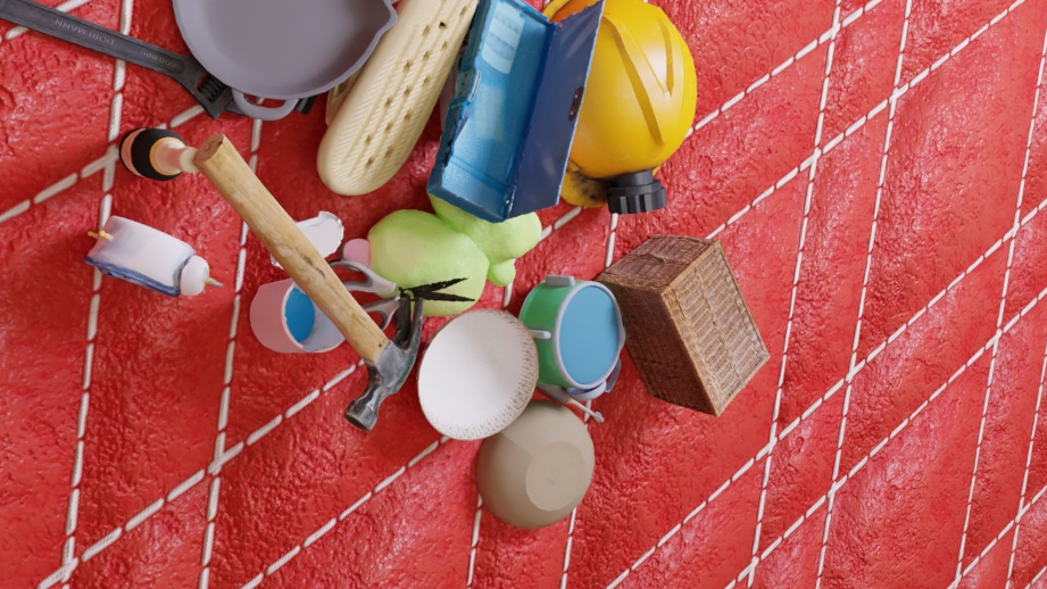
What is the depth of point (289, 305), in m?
0.949
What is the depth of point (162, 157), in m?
0.871
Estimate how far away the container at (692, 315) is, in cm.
123.7
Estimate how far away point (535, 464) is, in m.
1.178
